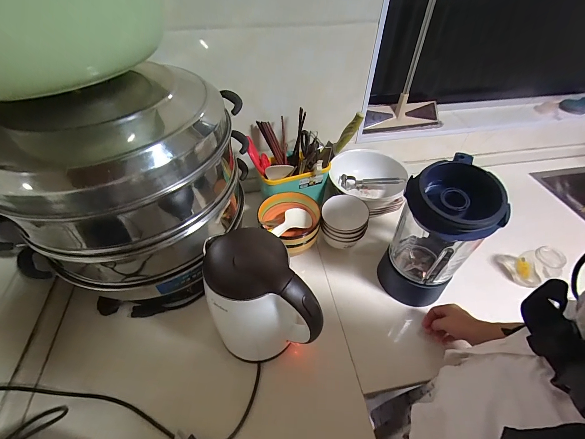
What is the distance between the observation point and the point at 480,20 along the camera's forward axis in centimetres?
82.3

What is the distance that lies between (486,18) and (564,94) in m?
0.41

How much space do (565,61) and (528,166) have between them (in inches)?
13.78

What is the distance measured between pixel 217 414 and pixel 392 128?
33.24 inches

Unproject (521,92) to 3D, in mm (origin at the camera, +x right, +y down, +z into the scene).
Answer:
(786, -435, 962)

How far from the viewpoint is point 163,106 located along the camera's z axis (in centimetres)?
44.9

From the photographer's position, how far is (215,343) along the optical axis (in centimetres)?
55.5

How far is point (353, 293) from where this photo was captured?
2.166 feet

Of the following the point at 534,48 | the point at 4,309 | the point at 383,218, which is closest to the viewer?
the point at 4,309

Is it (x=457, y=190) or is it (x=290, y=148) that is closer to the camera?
(x=457, y=190)

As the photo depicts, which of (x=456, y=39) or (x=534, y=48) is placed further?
(x=534, y=48)

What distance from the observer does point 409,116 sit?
0.86 metres

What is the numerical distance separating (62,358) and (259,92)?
810mm

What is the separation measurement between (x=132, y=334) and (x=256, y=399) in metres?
0.29

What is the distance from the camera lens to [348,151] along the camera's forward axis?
2.767ft

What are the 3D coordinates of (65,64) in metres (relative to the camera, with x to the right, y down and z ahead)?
(-0.290, -0.197, 0.358)

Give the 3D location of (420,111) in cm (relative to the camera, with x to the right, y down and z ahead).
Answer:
(39.7, -33.4, 86.8)

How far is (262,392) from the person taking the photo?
516 mm

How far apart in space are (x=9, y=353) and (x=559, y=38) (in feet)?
5.38

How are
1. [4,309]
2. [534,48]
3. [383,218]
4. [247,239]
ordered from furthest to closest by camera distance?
[534,48] > [383,218] > [4,309] > [247,239]

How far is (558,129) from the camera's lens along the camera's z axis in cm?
93.5

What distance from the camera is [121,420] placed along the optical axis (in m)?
0.48

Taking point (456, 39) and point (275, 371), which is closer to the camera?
point (275, 371)
